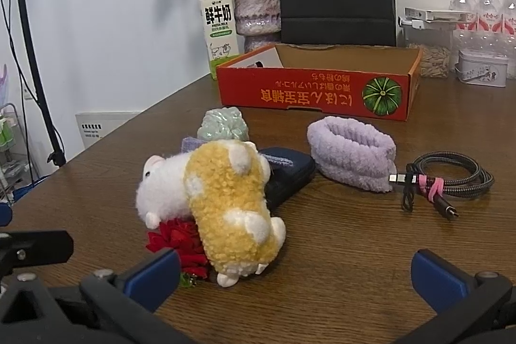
Q1. In a photo editor, should I drag the pale green ball left or right to bring it horizontally closer to the purple headband? Return JSON.
A1. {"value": "right"}

Q2. To decrease the gap between the pale green ball and the purple headband by moving only the pale green ball, do I sweep it left or right in the image? Return JSON.
A2. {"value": "right"}

